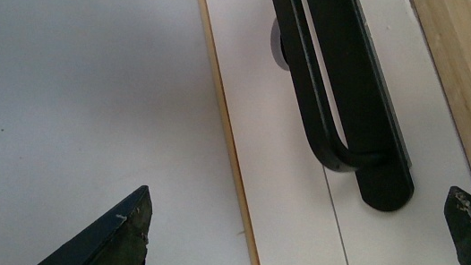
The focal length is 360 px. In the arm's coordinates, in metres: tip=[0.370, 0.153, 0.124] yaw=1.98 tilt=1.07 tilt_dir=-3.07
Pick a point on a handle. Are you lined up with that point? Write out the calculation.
Handle: pixel (334, 49)
Where the gripper would land if it went straight down: (130, 247)
Offset right in the image ≈ 0.039 m
Offset up in the image ≈ 0.077 m
Image right, in the arm's axes = (cos(yaw), sin(yaw)) = (cos(1.98), sin(1.98)) = (-0.398, 0.917)
Image up, in the arm's axes = (-sin(yaw), cos(yaw)) = (-0.917, -0.398)
Move = offset right · image right + offset up · image up = 0.039 · (-0.398, 0.917) + 0.077 · (-0.917, -0.398) = (-0.086, 0.005) m
Goal = tip + move = (0.370, 0.153) + (-0.086, 0.005) = (0.284, 0.158) m
Distance to move = √((-0.086)² + 0.005²) = 0.086 m
Lined up (within 0.02 m)? 0.086 ≥ 0.02, so no
